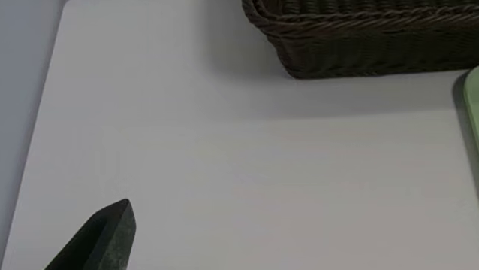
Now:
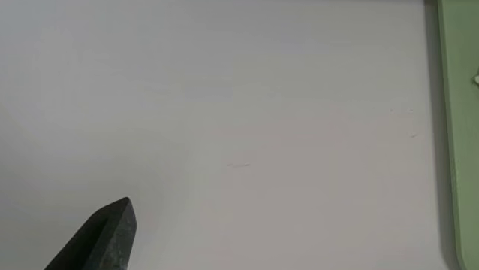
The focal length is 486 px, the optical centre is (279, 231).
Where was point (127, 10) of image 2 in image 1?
[230, 136]
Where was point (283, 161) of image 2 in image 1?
[355, 231]
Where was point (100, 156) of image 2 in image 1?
[213, 236]
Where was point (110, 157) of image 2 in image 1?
[220, 237]
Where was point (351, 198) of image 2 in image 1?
[415, 256]
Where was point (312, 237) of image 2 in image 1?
out of view
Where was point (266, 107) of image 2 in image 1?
[338, 193]
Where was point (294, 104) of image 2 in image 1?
[360, 189]
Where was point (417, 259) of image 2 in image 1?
out of view
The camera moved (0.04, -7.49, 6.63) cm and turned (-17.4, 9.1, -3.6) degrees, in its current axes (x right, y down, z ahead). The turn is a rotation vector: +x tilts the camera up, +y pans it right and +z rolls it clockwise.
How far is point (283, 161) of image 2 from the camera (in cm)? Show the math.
Match in image 1: (355, 231)
Lens distortion: small
Corrected for the turn = (355, 231) rotated by (17.4, -9.1, 3.6) degrees = (283, 82)
Shift in y = 82 - 161 = -79 px
Pixels from centre = 82 - 231 = -149 px
Depth = (focal length · move down - pixels from centre · move ahead) / shift = (486 · (-7.49) - (-149) · 6.63) / (-79) = (-3640.14 - (-987.87)) / (-79) = -2652.27 / (-79) = 33.6 cm
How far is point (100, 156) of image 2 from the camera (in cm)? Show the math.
Match in image 1: (213, 236)
Lens distortion: small
Corrected for the turn = (213, 236) rotated by (17.4, -9.1, 3.6) degrees = (131, 74)
Shift in y = 74 - 156 = -82 px
Pixels from centre = 74 - 231 = -157 px
Depth = (focal length · move down - pixels from centre · move ahead) / shift = (486 · (-7.49) - (-157) · 6.63) / (-82) = (-3640.14 - (-1040.91)) / (-82) = -2599.23 / (-82) = 31.7 cm
